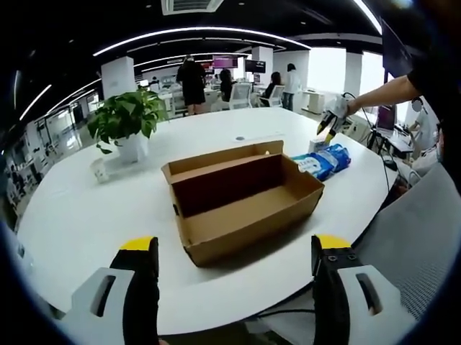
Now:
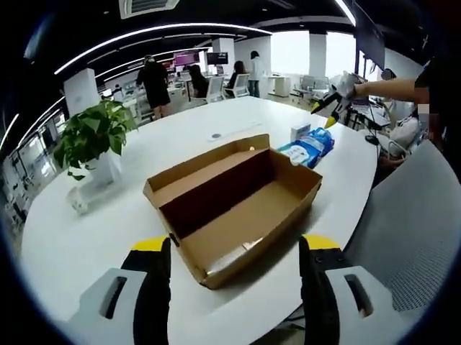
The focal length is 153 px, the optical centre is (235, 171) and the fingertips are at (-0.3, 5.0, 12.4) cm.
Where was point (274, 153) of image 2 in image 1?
[286, 159]
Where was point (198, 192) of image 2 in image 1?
[209, 178]
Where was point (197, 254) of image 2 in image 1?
[194, 231]
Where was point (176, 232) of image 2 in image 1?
[180, 207]
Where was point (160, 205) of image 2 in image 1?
[173, 182]
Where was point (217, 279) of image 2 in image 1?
[202, 254]
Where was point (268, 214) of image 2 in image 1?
[267, 209]
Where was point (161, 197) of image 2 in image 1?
[177, 177]
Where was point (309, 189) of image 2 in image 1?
[308, 193]
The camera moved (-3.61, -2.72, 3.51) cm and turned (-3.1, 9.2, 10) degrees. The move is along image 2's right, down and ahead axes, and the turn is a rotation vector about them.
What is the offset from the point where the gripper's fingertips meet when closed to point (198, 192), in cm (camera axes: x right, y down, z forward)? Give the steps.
In image 1: (209, 178)
Lens distortion: small
Corrected for the turn = (209, 178) rotated by (3.1, -9.2, -10) degrees = (184, 177)
Disparity in y = 177 − 192 = -15 px
Pixels from centre = 177 − 171 = 6 px
Depth = (focal length × move down − pixels from centre × move ahead) ÷ disparity = (153 × (-2.72) − 6 × 3.51) ÷ (-15) = (-416.16 − 21.06) ÷ (-15) = -437.22 ÷ (-15) = 29.1 cm
Right of the camera ≈ -7.4 cm
Down from the camera ≈ 4.3 cm
From the fingertips = (right, down, depth) − fingertips = (-7.4, 4.3, 29.1) − (-0.3, 5.0, 12.4) = (-7.1, -0.7, 16.7) cm
Between the fingers? no
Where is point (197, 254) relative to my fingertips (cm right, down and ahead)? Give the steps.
In image 1: (194, 231)
Lens distortion: too large to triangulate
Depth ≈ 25.7 cm
Right of the camera ≈ -7.4 cm
Down from the camera ≈ 16.1 cm
From the fingertips = (right, down, depth) − fingertips = (-7.4, 16.1, 25.7) − (-0.3, 5.0, 12.4) = (-7.1, 11.1, 13.3) cm
Between the fingers? no
